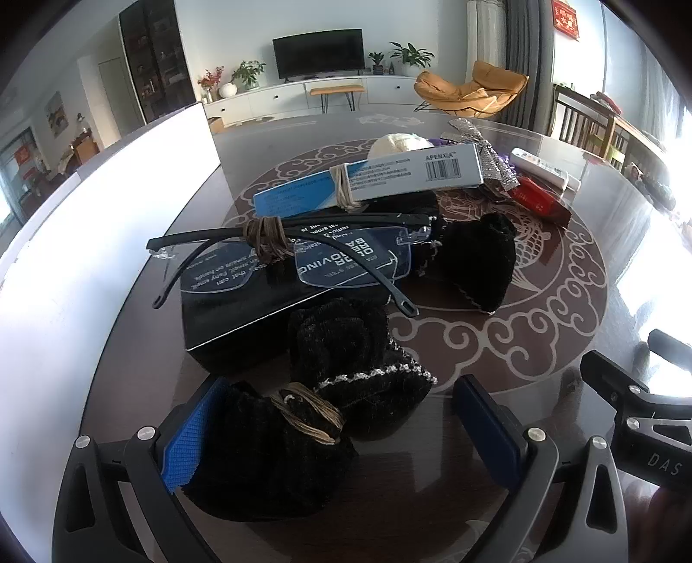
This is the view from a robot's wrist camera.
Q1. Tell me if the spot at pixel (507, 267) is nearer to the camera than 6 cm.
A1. No

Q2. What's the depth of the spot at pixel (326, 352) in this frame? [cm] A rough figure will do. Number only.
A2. 9

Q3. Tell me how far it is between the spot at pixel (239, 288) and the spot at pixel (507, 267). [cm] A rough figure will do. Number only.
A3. 13

